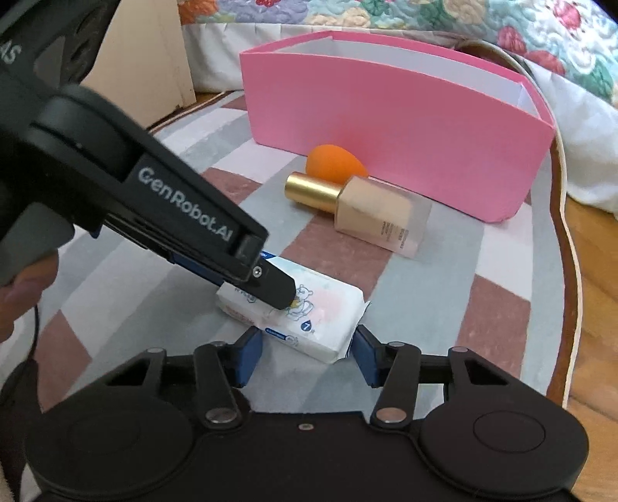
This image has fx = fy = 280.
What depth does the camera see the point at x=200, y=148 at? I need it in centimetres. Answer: about 30.3 centimetres
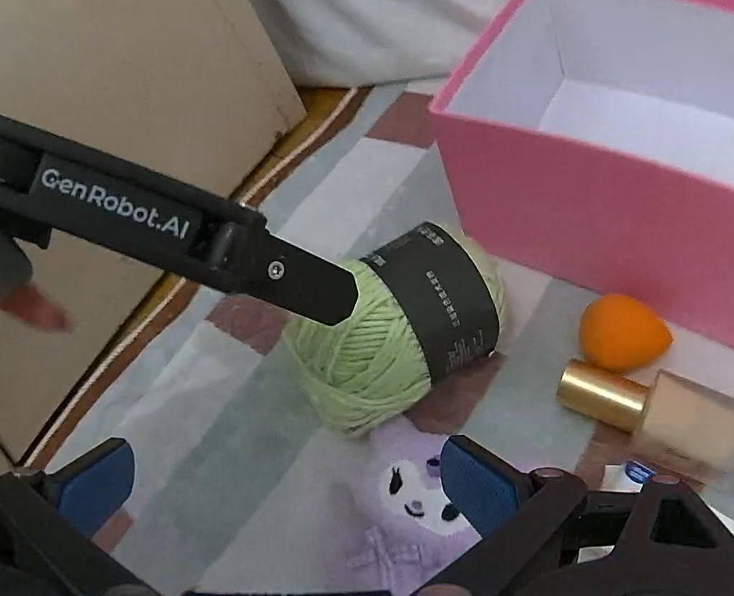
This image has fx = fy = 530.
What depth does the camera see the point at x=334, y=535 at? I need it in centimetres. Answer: about 25.7 centimetres
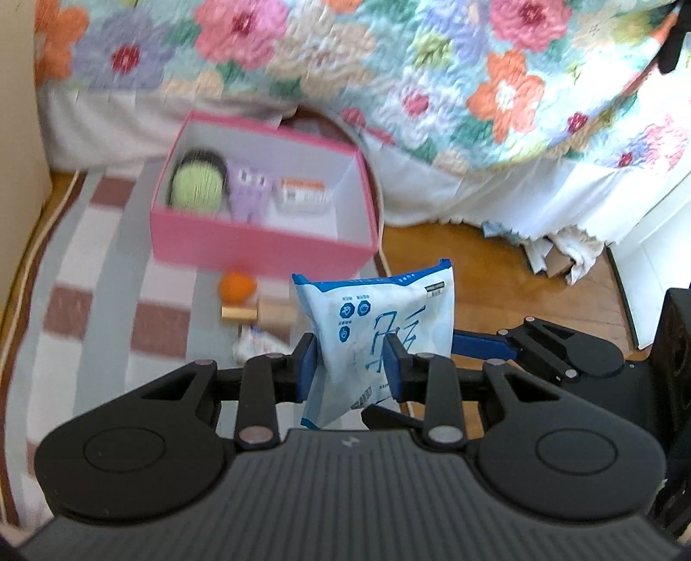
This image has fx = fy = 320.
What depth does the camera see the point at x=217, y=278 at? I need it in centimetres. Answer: about 40.4 centimetres
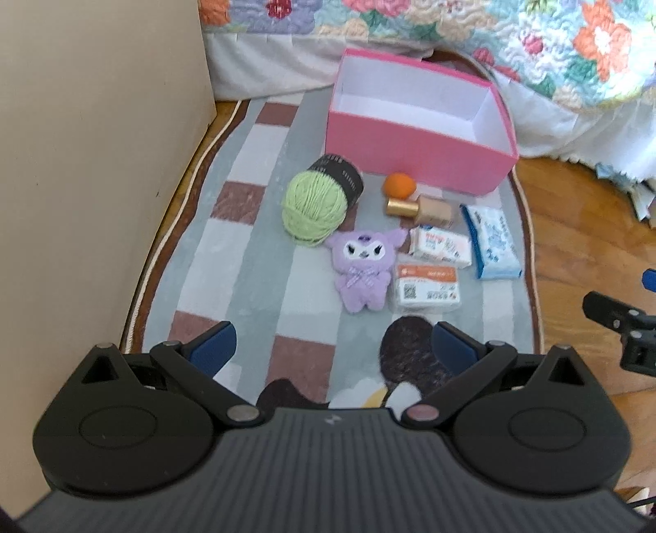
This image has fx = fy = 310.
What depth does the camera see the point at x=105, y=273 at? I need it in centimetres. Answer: about 27.4 centimetres
